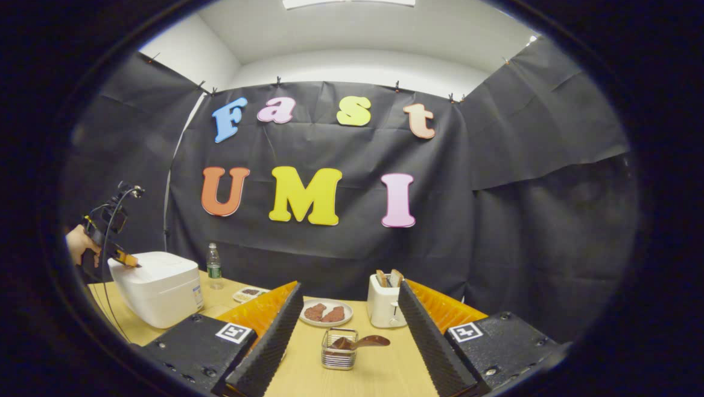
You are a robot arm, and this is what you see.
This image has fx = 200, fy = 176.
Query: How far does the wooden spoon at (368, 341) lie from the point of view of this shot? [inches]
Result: 10.8 in
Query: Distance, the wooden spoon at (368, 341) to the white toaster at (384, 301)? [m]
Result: 0.235 m
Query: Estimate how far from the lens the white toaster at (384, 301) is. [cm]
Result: 49.7 cm
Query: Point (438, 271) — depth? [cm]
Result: 87.8 cm
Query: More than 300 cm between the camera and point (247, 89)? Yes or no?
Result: no
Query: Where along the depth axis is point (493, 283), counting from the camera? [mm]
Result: 655 mm
